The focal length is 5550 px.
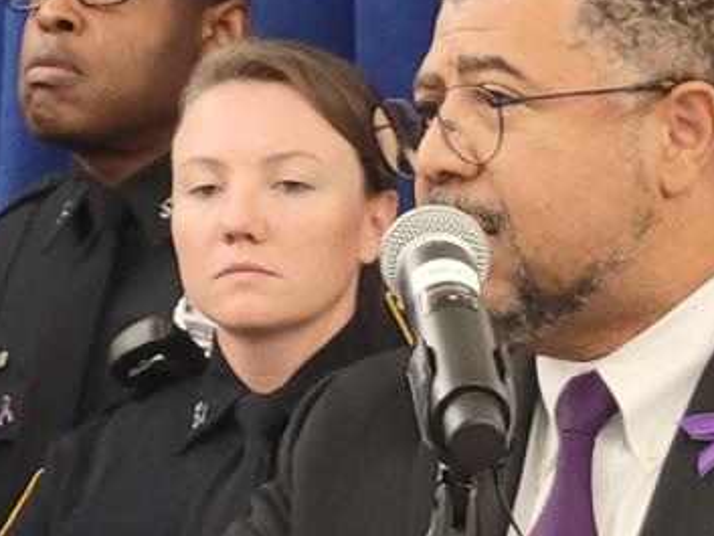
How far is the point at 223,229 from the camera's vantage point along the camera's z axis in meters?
6.68

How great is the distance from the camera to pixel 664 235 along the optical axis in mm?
5158

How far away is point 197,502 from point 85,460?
40 centimetres

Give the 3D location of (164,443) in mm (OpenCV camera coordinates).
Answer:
(-239, 219, 6900)

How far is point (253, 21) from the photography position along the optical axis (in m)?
8.31

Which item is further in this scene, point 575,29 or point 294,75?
point 294,75

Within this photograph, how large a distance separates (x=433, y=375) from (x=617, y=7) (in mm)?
1845

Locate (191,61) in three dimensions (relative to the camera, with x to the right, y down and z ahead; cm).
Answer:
(-24, -30, 799)

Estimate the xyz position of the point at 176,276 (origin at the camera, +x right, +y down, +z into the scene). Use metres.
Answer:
(-0.25, 0.01, 7.81)

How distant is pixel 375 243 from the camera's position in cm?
693

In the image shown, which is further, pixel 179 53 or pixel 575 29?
pixel 179 53

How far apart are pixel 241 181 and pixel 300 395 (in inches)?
10.7

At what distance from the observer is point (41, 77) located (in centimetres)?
791

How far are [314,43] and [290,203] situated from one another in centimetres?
149

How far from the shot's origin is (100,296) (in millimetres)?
7894

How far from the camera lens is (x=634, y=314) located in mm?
5084

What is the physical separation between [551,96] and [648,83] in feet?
0.38

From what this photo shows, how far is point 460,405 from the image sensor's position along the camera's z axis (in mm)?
3374

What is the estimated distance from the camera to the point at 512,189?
512 cm

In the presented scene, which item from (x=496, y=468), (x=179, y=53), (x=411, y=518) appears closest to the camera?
(x=496, y=468)

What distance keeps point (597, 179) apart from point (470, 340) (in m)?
1.75

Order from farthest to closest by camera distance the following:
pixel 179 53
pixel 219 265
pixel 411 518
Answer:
1. pixel 179 53
2. pixel 219 265
3. pixel 411 518

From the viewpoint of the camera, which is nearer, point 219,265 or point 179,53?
point 219,265
